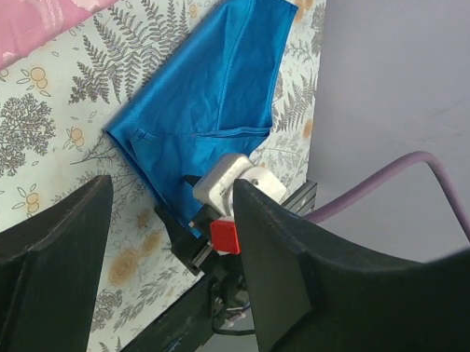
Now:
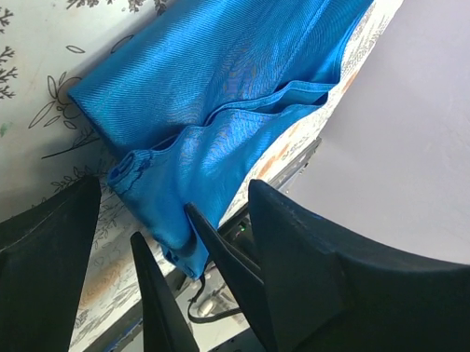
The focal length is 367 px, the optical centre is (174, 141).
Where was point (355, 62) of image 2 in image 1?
[299, 113]
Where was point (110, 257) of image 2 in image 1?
[124, 243]
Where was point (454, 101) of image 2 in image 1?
[392, 121]
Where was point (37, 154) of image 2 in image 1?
[68, 161]
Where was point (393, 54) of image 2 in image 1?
[335, 101]
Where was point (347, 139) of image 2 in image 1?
[333, 176]
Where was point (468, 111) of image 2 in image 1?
[405, 125]
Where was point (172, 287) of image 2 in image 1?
[202, 312]
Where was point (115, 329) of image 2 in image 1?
[154, 333]
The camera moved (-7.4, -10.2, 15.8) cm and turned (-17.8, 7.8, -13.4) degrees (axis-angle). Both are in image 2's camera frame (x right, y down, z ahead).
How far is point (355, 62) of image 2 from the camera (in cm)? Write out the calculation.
In image 1: (299, 113)
Lens distortion: small
With the camera's turn undone = (299, 113) rotated by (17.8, -7.8, 13.4) degrees = (268, 22)
Parallax in x = 268 − 355 = -87 px
Pixels from centre = 268 − 174 = 94 px
Depth = (focal length × move right − pixels from centre × move ahead) ÷ parallax = (367 × (-7.4) − 94 × 15.8) ÷ (-87) = (-2715.8 − 1485.2) ÷ (-87) = -4201 ÷ (-87) = 48.3 cm
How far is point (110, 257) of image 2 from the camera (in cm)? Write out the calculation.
In image 1: (124, 243)
Lens distortion: small
With the camera's turn undone = (124, 243) rotated by (17.8, -7.8, 13.4) degrees = (65, 108)
Parallax in y = 108 − 257 = -149 px
Pixels from centre = 108 − 141 = -33 px
Depth = (focal length × move down − pixels from centre × move ahead) ÷ parallax = (367 × (-10.2) − (-33) × 15.8) ÷ (-149) = (-3743.4 − (-521.4)) ÷ (-149) = -3222 ÷ (-149) = 21.6 cm
